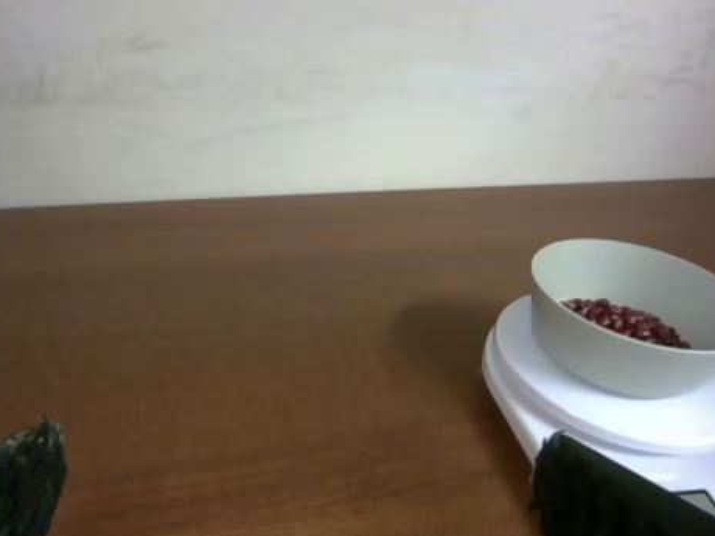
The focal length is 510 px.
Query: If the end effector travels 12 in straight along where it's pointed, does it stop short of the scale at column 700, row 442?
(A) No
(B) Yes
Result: (A)
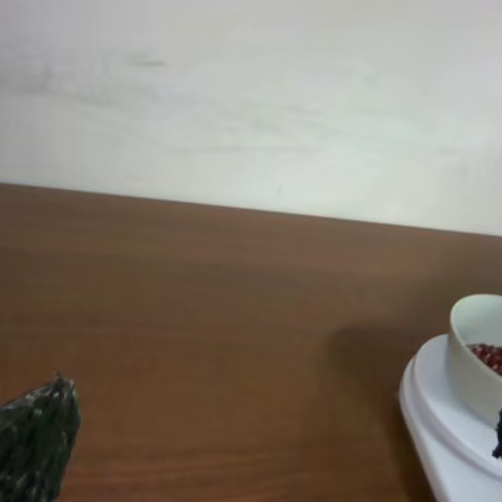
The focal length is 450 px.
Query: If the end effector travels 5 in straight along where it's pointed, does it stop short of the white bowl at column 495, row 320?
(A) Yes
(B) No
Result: (A)
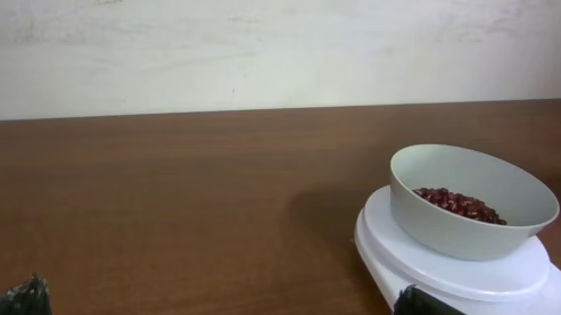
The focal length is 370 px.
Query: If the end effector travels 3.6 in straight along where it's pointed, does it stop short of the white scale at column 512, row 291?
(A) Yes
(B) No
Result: (A)
